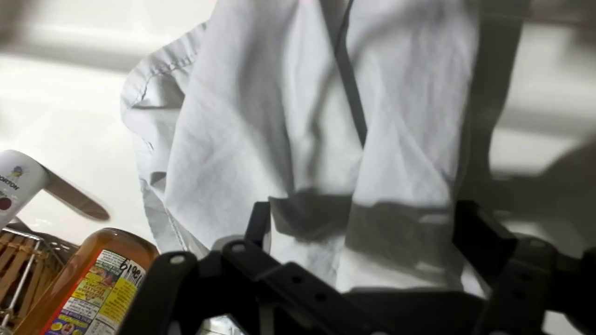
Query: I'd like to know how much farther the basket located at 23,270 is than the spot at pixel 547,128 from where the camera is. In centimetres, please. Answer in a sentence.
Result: The extra depth of the basket located at 23,270 over the spot at pixel 547,128 is 18.4 centimetres.
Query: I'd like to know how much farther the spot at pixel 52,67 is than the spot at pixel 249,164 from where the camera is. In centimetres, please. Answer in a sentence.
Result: The extra depth of the spot at pixel 52,67 over the spot at pixel 249,164 is 4.8 centimetres.
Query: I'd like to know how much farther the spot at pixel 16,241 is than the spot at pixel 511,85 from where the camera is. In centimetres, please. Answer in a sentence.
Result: The extra depth of the spot at pixel 16,241 over the spot at pixel 511,85 is 20.1 centimetres.
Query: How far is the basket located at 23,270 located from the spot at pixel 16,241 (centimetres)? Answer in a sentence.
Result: A string stretched from the basket located at 23,270 to the spot at pixel 16,241 would measure 3.8 centimetres.
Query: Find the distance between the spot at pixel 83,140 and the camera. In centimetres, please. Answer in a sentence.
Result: Measured from the camera, the spot at pixel 83,140 is 24.6 centimetres away.
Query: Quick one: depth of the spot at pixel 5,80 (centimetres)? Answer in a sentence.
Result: The spot at pixel 5,80 appears at a camera distance of 22.1 centimetres.
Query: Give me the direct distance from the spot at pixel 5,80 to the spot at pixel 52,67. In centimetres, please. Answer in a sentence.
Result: The spot at pixel 5,80 and the spot at pixel 52,67 sit about 4.4 centimetres from each other.
